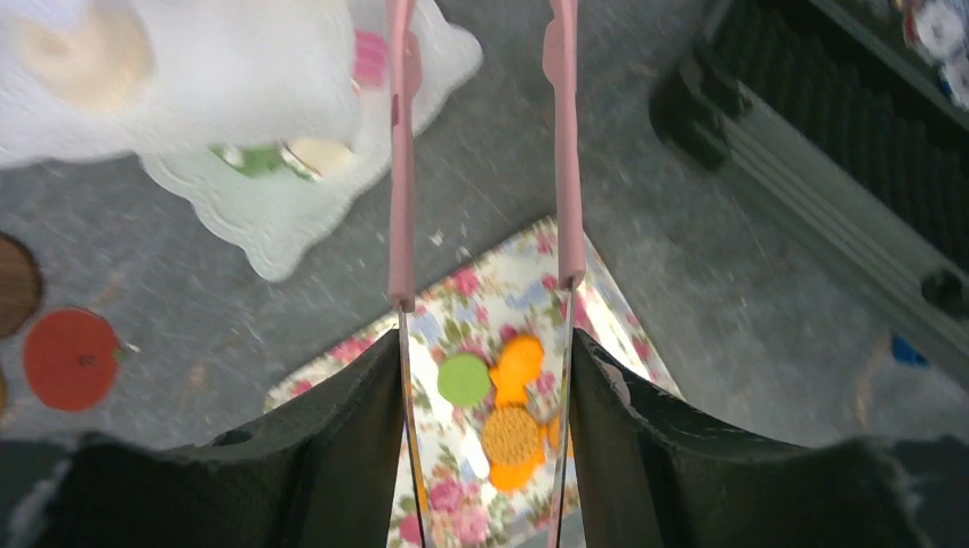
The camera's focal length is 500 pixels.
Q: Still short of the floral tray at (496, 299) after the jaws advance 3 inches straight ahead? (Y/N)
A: Y
